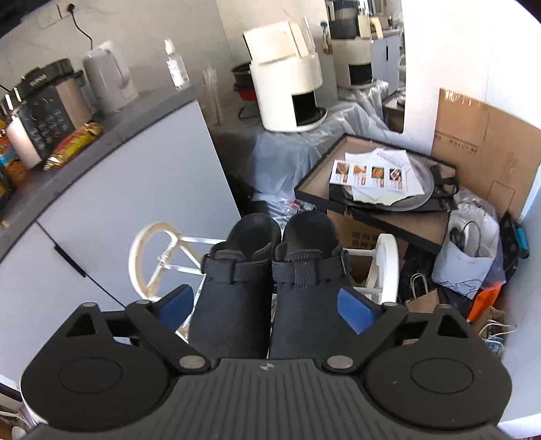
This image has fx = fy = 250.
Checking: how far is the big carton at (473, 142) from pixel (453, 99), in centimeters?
I'd say 16.3 centimeters.
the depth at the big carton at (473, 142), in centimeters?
Roughly 60.1 centimeters from the viewpoint.
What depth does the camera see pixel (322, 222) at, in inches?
The depth is 15.4 inches.
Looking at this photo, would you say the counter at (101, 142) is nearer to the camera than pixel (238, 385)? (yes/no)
No.
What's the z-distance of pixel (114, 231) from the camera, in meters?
0.534 meters or so.
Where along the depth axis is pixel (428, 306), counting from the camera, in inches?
Its depth is about 26.3 inches.
